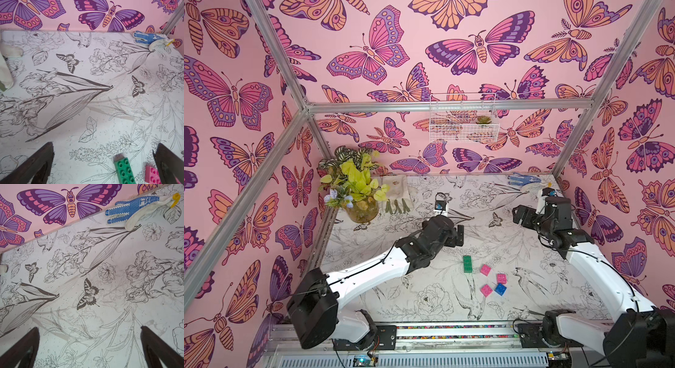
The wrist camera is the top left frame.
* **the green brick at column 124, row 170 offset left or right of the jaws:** Right: 0.046m
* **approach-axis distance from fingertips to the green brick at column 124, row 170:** 0.071m
